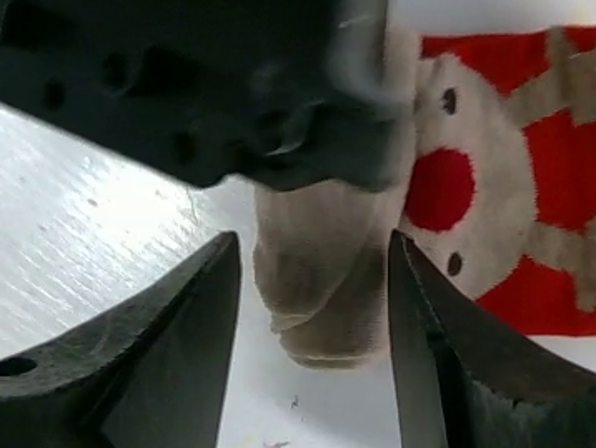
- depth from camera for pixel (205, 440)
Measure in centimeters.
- 11.8 centimeters
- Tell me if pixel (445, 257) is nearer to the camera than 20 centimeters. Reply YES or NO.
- YES
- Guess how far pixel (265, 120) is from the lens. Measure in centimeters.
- 6.8 centimeters
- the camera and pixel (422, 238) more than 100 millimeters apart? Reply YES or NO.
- YES
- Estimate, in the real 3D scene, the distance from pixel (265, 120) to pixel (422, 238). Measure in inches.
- 4.2 inches
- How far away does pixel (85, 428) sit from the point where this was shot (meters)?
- 0.063 meters
